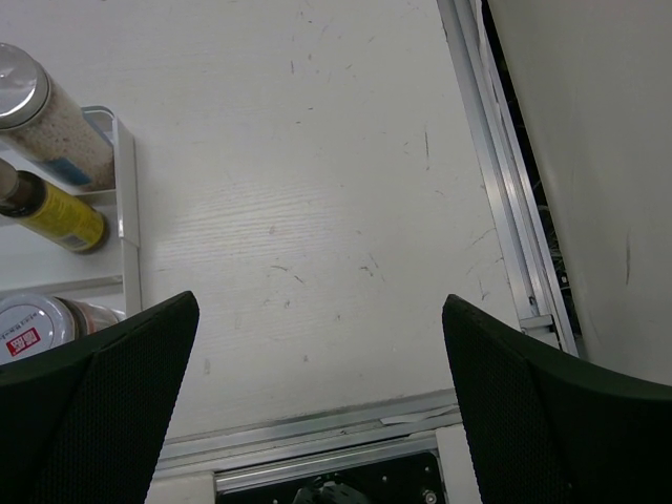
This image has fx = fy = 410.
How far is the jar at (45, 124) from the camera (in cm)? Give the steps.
Physical span ≈ 5.3 cm
Opposite edges: (18, 150), (72, 100)
Apparent span = √((72 - 18)² + (150 - 100)²) = 74 px
Depth = focal length · physical span / apparent span = 410 · 5.3 / 74 = 29.4 cm
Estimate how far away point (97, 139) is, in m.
0.346
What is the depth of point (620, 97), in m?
0.368
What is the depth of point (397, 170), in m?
0.439
